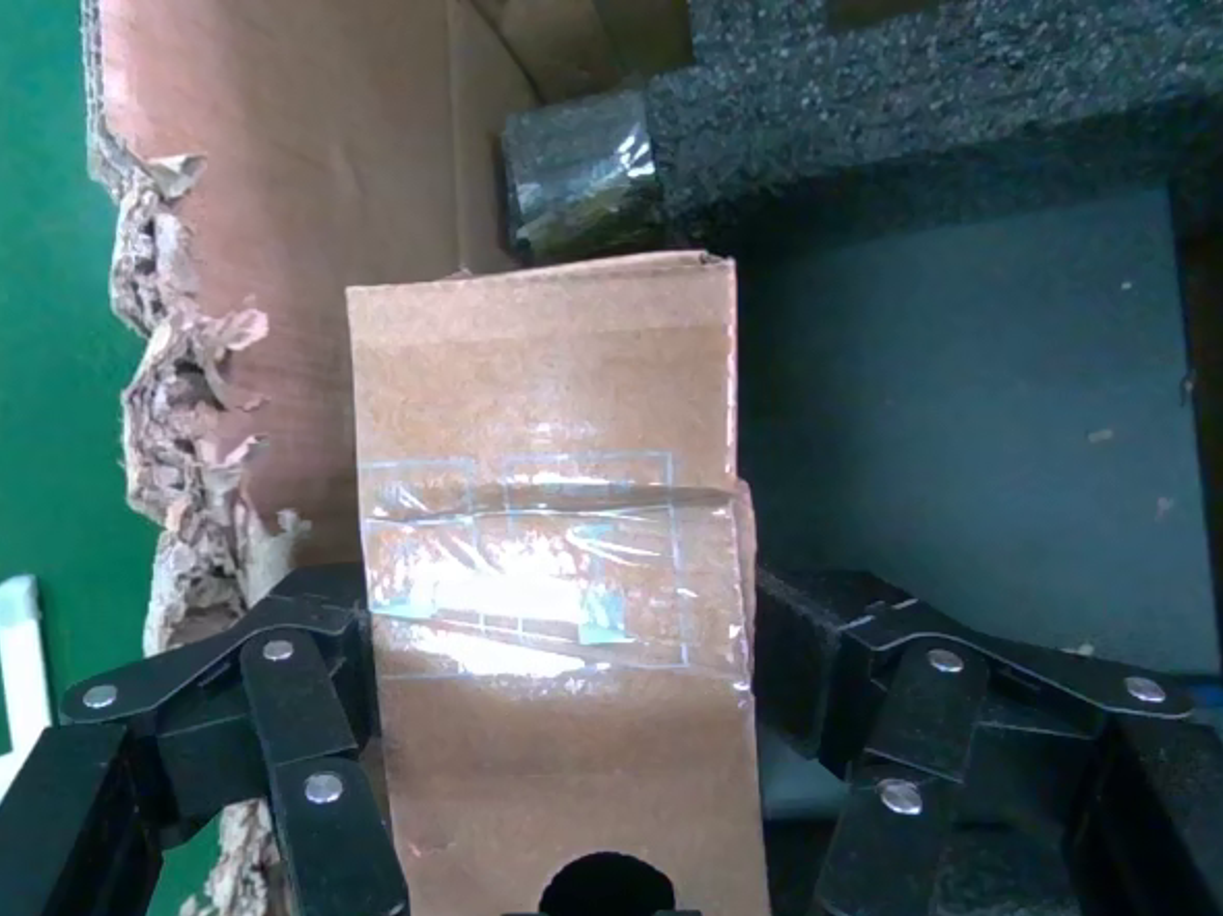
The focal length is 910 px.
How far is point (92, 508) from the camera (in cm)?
41.5
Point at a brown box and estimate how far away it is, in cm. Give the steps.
Location: (552, 498)
Opposite edges: (376, 610), (747, 587)
Size in pixels = √((747 − 376)² + (610 − 587)²) = 372 px
Physical size ≈ 5.6 cm
Depth = focal length × physical size ÷ size in pixels = 910 × 5.6 ÷ 372 = 13.7 cm
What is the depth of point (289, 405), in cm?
20.9
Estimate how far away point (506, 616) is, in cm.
13.6
